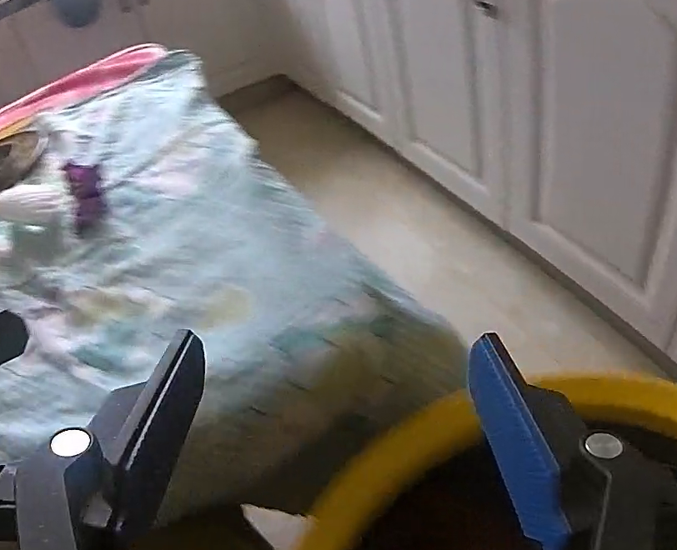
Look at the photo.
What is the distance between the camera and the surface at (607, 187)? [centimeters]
Looks like 65.0cm.
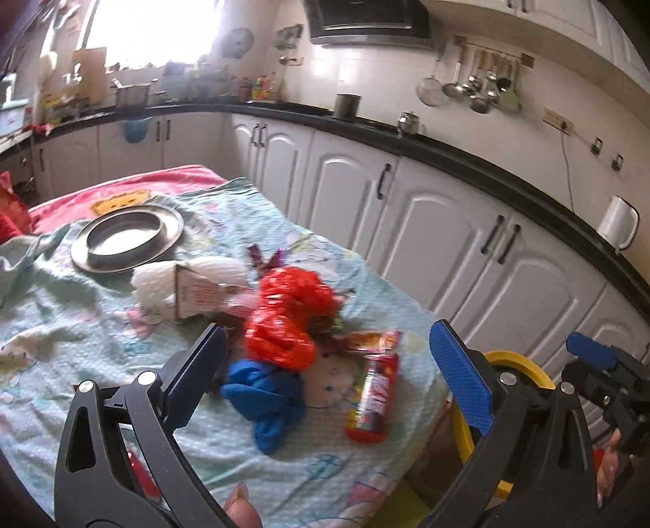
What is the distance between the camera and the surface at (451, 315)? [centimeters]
Looks like 76.3cm.
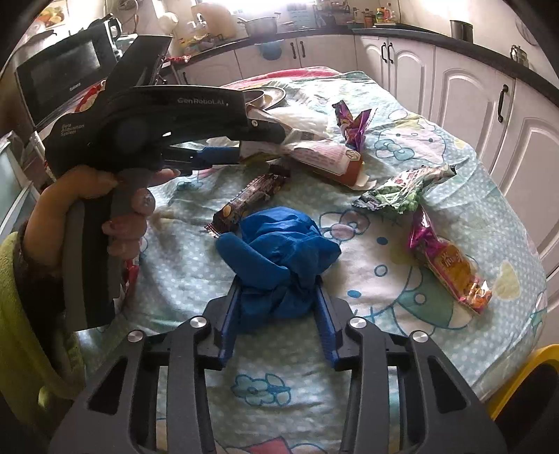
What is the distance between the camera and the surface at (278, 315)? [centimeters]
Looks like 10.6cm.
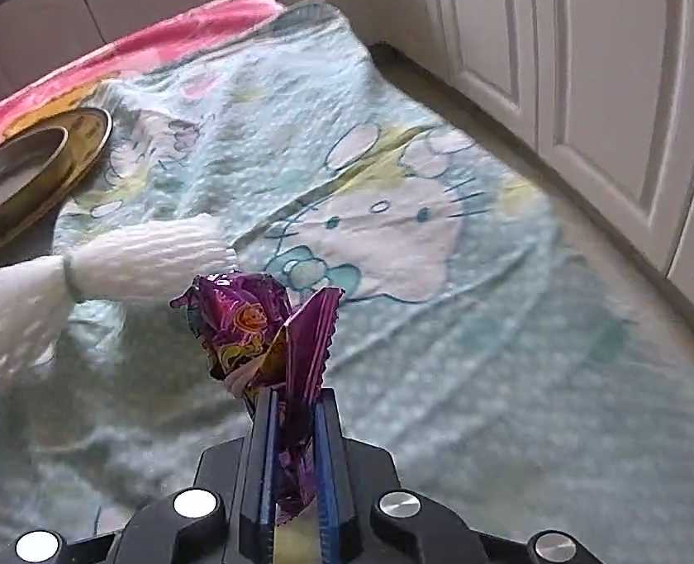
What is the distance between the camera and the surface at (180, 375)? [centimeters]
Looks like 19.0cm.
